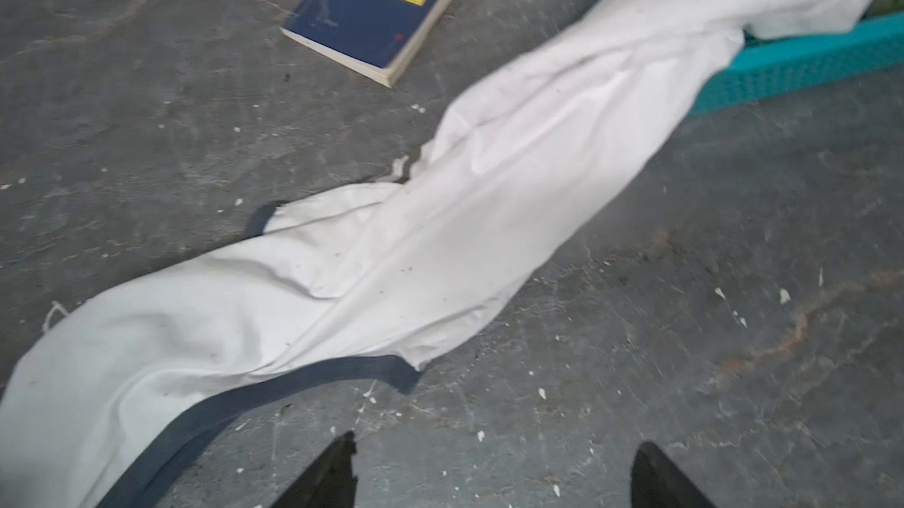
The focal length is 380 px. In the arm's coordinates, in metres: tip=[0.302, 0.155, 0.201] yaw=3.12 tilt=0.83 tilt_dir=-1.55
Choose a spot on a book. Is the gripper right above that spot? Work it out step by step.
Book: at (366, 14)
Where the gripper would land: (501, 416)
Error right in the image ≈ -0.124 m
Error up in the image ≈ 0.331 m
Image right, in the arm's axes = (cos(yaw), sin(yaw)) = (cos(3.12), sin(3.12)) = (-1.000, 0.022)
Image up, in the arm's axes = (-sin(yaw), cos(yaw)) = (-0.022, -1.000)
Move = error right · image right + error up · image up = -0.124 · (-1.000, 0.022) + 0.331 · (-0.022, -1.000) = (0.117, -0.334) m
New position = tip + move = (0.302, 0.155) + (0.117, -0.334) = (0.419, -0.179) m
Distance to move = √(0.117² + (-0.334)²) = 0.354 m
Lined up (within 0.02 m)? 0.354 ≥ 0.02, so no
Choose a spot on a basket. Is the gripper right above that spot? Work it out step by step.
Basket: at (735, 87)
Where the gripper would land: (501, 416)
Error right in the image ≈ 0.182 m
Error up in the image ≈ 0.219 m
Image right, in the arm's axes = (cos(yaw), sin(yaw)) = (cos(3.12), sin(3.12)) = (-1.000, 0.022)
Image up, in the arm's axes = (-sin(yaw), cos(yaw)) = (-0.022, -1.000)
Move = error right · image right + error up · image up = 0.182 · (-1.000, 0.022) + 0.219 · (-0.022, -1.000) = (-0.187, -0.215) m
New position = tip + move = (0.302, 0.155) + (-0.187, -0.215) = (0.115, -0.060) m
Distance to move = √((-0.187)² + (-0.215)²) = 0.285 m
Lined up (within 0.02 m)? 0.285 ≥ 0.02, so no
